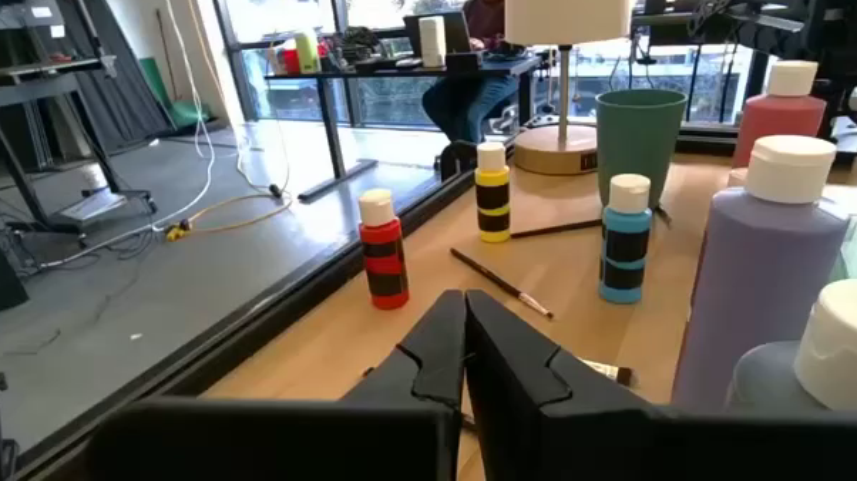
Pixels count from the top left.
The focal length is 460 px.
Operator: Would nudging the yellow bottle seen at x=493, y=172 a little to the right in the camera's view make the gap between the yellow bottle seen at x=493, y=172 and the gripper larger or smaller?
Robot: Larger
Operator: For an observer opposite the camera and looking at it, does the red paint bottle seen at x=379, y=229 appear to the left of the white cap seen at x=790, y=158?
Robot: No
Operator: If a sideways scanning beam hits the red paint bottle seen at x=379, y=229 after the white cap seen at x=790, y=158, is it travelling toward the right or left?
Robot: Left
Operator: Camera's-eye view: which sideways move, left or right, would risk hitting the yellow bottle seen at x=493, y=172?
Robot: Right
